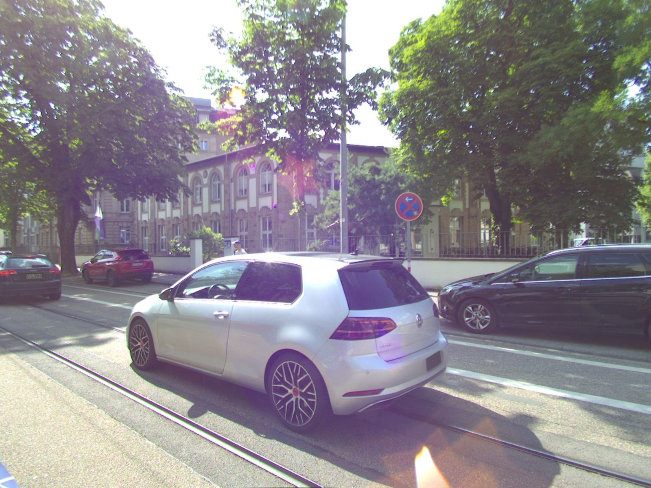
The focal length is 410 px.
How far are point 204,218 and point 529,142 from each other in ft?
73.9

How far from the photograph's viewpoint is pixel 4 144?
20790mm

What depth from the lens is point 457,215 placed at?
30.7 meters

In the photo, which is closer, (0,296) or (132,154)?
(0,296)

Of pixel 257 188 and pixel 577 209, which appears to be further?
pixel 257 188

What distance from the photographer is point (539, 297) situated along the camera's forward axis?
6.78 m

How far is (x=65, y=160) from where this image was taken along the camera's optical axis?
21.2 m

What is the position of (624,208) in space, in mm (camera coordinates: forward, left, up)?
(16452, -11374, 1318)

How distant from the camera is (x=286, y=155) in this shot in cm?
1114

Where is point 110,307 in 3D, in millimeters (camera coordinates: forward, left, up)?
(10529, 5801, -1672)

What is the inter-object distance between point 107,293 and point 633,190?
20905mm

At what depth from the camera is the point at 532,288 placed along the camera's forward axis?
6859 mm

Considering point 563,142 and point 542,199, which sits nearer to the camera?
point 563,142

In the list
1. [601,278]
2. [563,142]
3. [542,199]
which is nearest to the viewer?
[601,278]

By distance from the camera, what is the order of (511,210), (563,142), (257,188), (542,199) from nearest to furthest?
(563,142), (542,199), (511,210), (257,188)

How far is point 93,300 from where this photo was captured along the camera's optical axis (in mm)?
12319

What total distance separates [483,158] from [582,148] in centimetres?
373

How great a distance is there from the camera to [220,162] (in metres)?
29.3

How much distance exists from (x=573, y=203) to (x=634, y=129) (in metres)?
3.22

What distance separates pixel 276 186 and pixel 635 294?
70.7 feet

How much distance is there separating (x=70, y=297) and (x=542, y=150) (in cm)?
1816

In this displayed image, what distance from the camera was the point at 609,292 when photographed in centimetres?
629

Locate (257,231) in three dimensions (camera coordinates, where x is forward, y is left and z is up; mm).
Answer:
(26998, 4586, 803)
